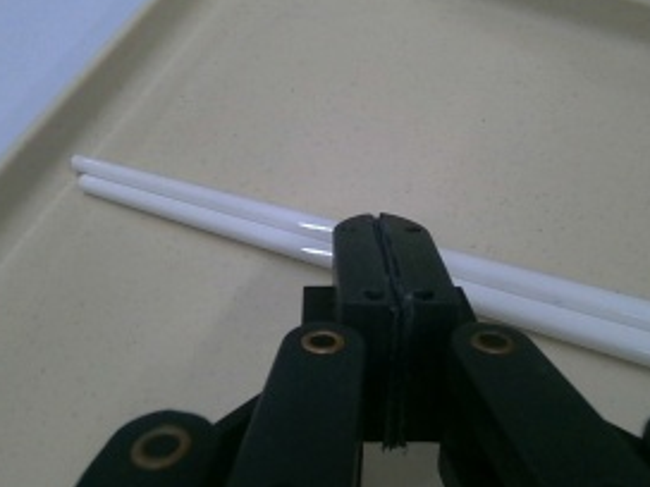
**Question:** How much distance separates the camera from the chopsticks at x=211, y=206 in centimetres? Roughly is fine. Tell me briefly.
**Answer:** Depth: 12 centimetres.

